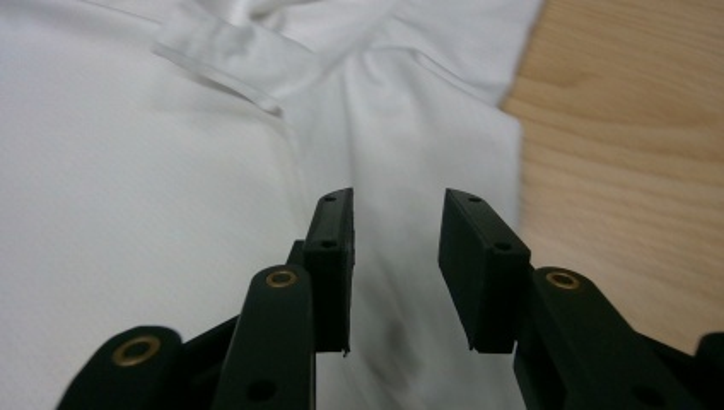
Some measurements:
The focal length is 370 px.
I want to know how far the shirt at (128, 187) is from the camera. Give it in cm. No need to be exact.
15 cm
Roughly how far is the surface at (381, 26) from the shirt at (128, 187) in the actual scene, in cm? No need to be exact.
13 cm
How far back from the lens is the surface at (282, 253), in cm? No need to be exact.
14 cm
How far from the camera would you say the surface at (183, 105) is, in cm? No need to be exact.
16 cm
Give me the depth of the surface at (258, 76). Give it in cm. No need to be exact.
17 cm
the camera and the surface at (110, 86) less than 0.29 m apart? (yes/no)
yes
